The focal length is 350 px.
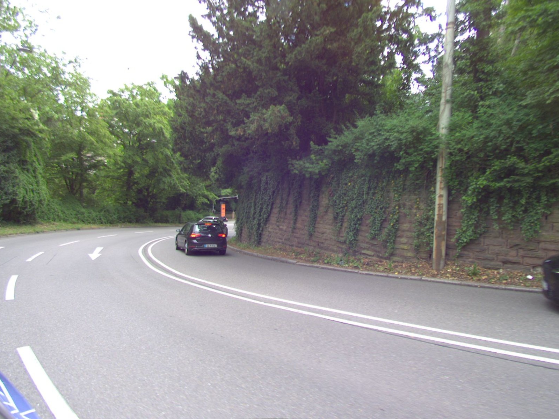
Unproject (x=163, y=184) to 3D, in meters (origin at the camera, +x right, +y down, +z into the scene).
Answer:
(-12.48, -2.62, 37.28)

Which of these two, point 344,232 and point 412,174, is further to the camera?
point 344,232

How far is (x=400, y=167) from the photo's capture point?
1004 centimetres

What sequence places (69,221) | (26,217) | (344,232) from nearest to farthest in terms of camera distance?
(344,232) → (26,217) → (69,221)

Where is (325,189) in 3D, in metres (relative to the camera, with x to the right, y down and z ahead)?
(1.65, -0.69, 12.53)

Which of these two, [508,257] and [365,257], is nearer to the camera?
[508,257]

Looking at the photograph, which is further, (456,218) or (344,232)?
(344,232)

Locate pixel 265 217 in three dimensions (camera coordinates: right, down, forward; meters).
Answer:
(-0.63, 0.35, 15.97)

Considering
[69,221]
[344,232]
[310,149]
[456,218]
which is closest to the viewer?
[456,218]

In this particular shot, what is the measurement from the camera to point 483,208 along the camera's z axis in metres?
8.68

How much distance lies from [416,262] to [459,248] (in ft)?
3.80

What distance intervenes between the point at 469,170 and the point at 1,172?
24.4 metres

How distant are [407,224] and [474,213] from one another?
1.82 metres

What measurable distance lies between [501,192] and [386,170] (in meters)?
3.00

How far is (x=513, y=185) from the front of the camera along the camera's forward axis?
8.15 meters

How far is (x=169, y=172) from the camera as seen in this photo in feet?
127

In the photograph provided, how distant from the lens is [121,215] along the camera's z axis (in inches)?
1432

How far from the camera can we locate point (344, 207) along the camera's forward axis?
38.4ft

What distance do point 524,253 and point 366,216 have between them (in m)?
4.20

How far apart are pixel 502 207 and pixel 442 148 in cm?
195

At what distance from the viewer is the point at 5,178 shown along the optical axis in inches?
831

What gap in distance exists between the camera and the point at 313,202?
12.8 metres

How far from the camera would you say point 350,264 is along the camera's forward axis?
10.9m
